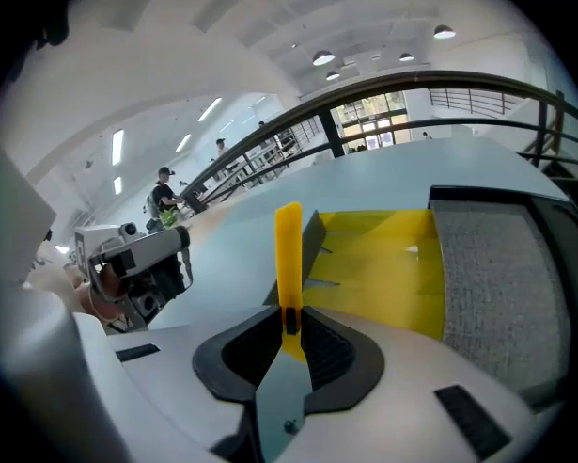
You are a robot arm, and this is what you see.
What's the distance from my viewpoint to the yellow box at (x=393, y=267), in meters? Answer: 0.154
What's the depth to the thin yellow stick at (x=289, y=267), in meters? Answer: 0.097
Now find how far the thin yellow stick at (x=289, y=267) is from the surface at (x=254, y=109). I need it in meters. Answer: 5.696
